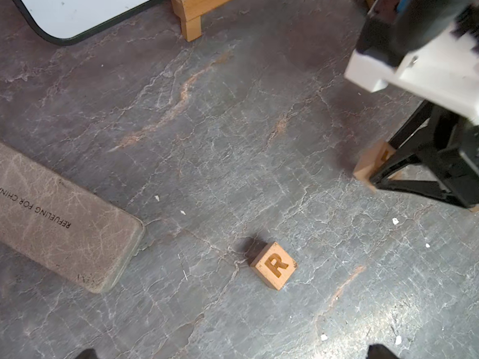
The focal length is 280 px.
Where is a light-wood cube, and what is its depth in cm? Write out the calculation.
Position in the image: (274, 265)
Edges: (260, 252), (288, 279)
Size in the image = sqrt((288 - 260)^2 + (279 - 252)^2) = 39 px
True size ≈ 3.4 cm
Depth = focal length * true size / size in the image = 280 * 3.4 / 39 = 24.4 cm
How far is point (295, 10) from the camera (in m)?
0.353
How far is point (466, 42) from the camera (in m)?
0.173
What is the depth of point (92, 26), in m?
0.252
